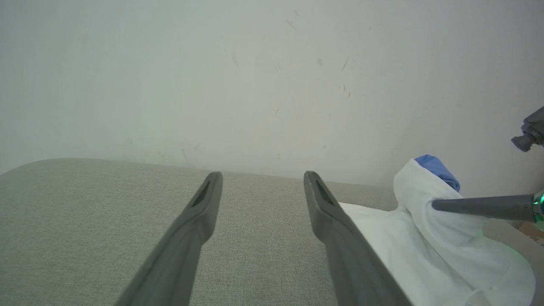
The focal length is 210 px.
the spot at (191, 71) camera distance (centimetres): 49.0
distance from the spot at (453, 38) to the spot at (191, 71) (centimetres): 64.1
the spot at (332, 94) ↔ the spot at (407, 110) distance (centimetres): 22.2
